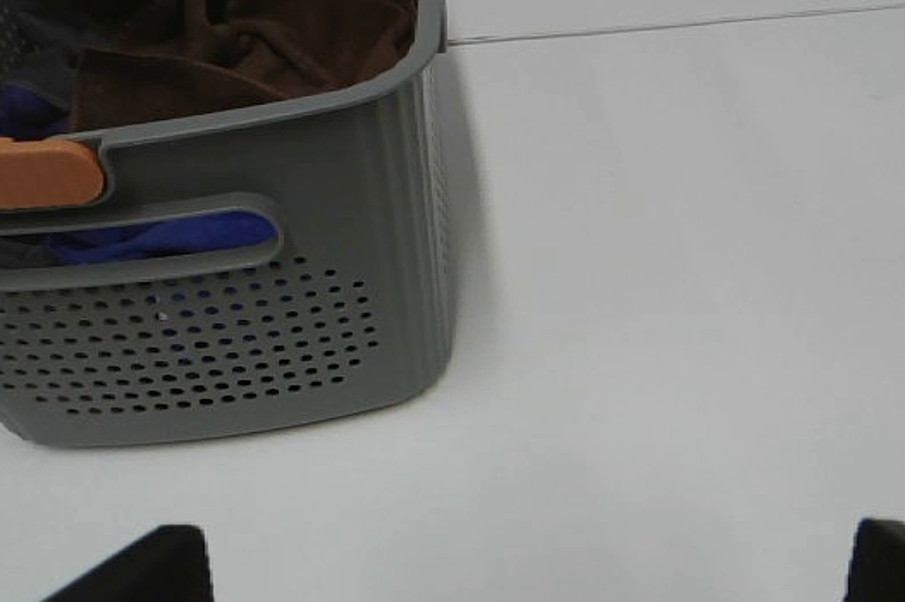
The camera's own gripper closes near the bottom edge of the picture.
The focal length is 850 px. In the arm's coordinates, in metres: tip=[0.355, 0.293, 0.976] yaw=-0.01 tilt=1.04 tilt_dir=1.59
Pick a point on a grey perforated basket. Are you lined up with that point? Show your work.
Grey perforated basket: pixel (241, 329)
Where the gripper would land if lowered vertically: below the picture
Offset right in the picture ≈ -0.129 m
Offset up in the picture ≈ 0.192 m
Picture right, in the arm's axes = (cos(yaw), sin(yaw)) = (cos(-0.01), sin(-0.01)) = (1.000, -0.010)
Picture up, in the arm's axes = (-sin(yaw), cos(yaw)) = (0.010, 1.000)
Move = offset right × picture right + offset up × picture up = -0.129 × (1.000, -0.010) + 0.192 × (0.010, 1.000) = (-0.127, 0.193) m
Goal = tip + move = (0.355, 0.293) + (-0.127, 0.193) = (0.228, 0.486) m
Length of the move = √((-0.127)² + 0.193²) = 0.231 m
Lined up (within 0.02 m)? 0.231 ≥ 0.02, so no
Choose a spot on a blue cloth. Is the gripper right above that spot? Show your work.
Blue cloth: pixel (145, 243)
Where the gripper would land if lowered vertically: below the picture
Offset right in the picture ≈ -0.152 m
Offset up in the picture ≈ 0.194 m
Picture right, in the arm's axes = (cos(yaw), sin(yaw)) = (cos(-0.01), sin(-0.01)) = (1.000, -0.010)
Picture up, in the arm's axes = (-sin(yaw), cos(yaw)) = (0.010, 1.000)
Move = offset right × picture right + offset up × picture up = -0.152 × (1.000, -0.010) + 0.194 × (0.010, 1.000) = (-0.150, 0.196) m
Goal = tip + move = (0.355, 0.293) + (-0.150, 0.196) = (0.205, 0.489) m
Length of the move = √((-0.150)² + 0.196²) = 0.247 m
Lined up (within 0.02 m)? 0.247 ≥ 0.02, so no
